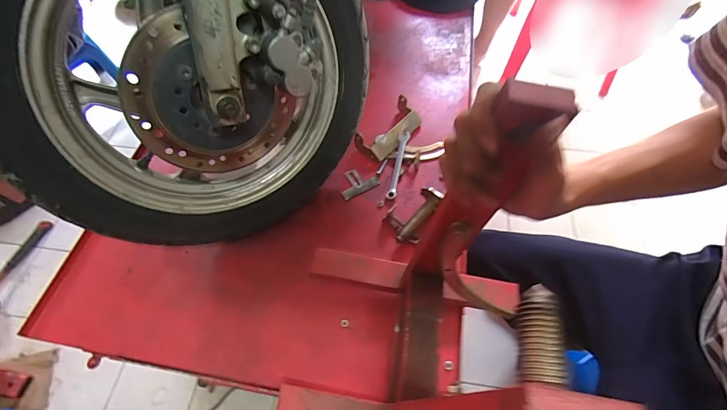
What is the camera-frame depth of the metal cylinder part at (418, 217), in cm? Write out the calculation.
Opposite edges: (432, 187), (398, 242)
True span parallel to the image plane ≈ 10.3 cm
Span in the image = √((432 - 398)² + (242 - 187)²) = 65 px
Focal length ≈ 370 px
Depth = focal length · true span / span in the image = 370 · 10.3 / 65 = 58.6 cm
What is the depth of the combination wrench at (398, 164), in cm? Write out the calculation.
Opposite edges: (406, 129), (389, 200)
True span parallel to the image plane ≈ 12.7 cm
Span in the image = √((406 - 389)² + (200 - 129)²) = 73 px
Depth = focal length · true span / span in the image = 370 · 12.7 / 73 = 64.4 cm
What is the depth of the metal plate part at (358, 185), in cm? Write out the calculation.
Opposite edges: (341, 195), (379, 176)
True span parallel to the image plane ≈ 7.3 cm
Span in the image = √((379 - 341)² + (195 - 176)²) = 42 px
Depth = focal length · true span / span in the image = 370 · 7.3 / 42 = 64.3 cm
